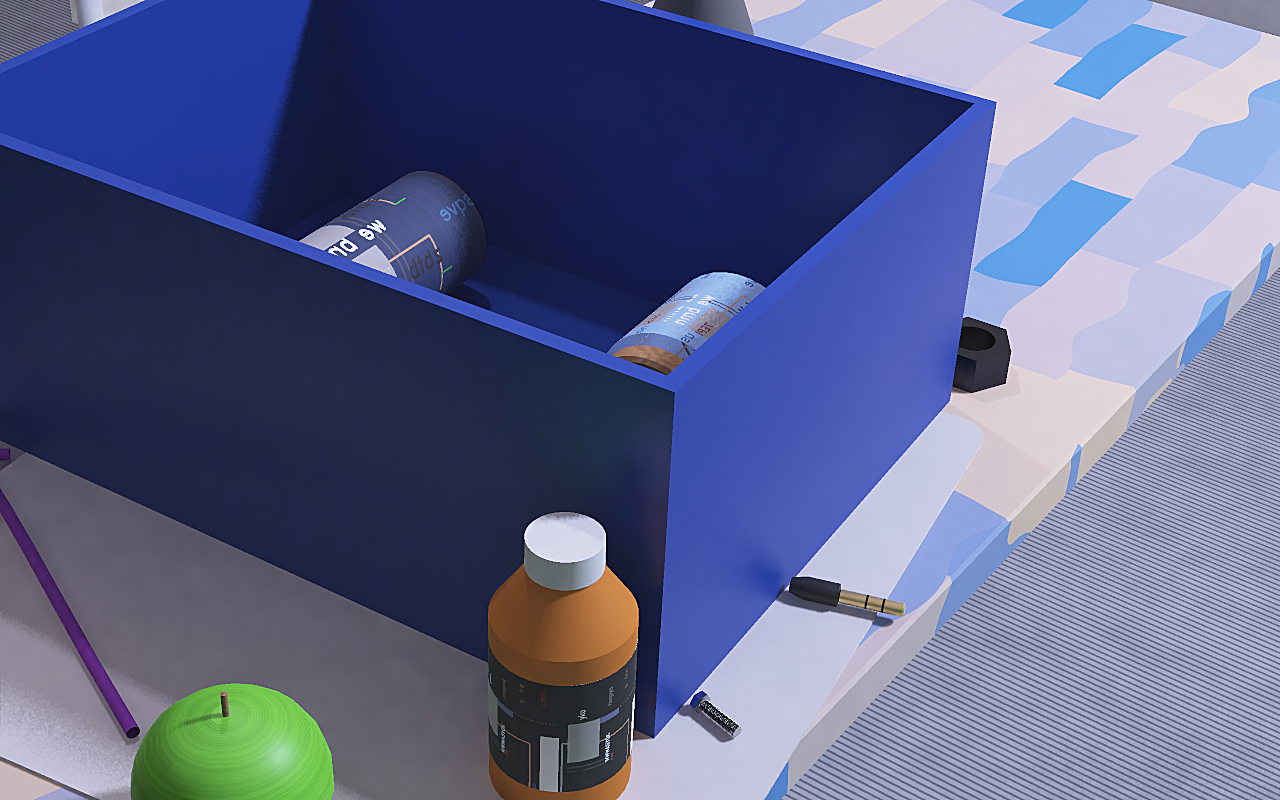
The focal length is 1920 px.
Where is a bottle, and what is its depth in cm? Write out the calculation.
Pixel: (562, 668)
Edges: (488, 656), (636, 656)
Span in the image = 636 − 488 = 148 px
Real span ≈ 5.5 cm
Distance from the camera = focal length × real span ÷ span in the image = 1920 × 5.5 ÷ 148 = 71.4 cm
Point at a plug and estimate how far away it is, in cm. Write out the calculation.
Pixel: (837, 594)
Edges: (790, 584), (904, 610)
Span in the image = √((904 − 790)² + (610 − 584)²) = 117 px
Real span ≈ 5.1 cm
Distance from the camera = focal length × real span ÷ span in the image = 1920 × 5.1 ÷ 117 = 83.7 cm
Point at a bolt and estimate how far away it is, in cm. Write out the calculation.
Pixel: (714, 713)
Edges: (694, 695), (736, 736)
Span in the image = √((736 − 694)² + (736 − 695)²) = 59 px
Real span ≈ 2.5 cm
Distance from the camera = focal length × real span ÷ span in the image = 1920 × 2.5 ÷ 59 = 81.4 cm
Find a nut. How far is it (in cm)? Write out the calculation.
Pixel: (981, 356)
Edges: (957, 353), (1009, 361)
Span in the image = √((1009 − 957)² + (361 − 353)²) = 53 px
Real span ≈ 2.9 cm
Distance from the camera = focal length × real span ÷ span in the image = 1920 × 2.9 ÷ 53 = 105.1 cm
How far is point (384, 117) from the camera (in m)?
1.108
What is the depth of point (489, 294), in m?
1.066
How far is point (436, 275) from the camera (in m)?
1.011
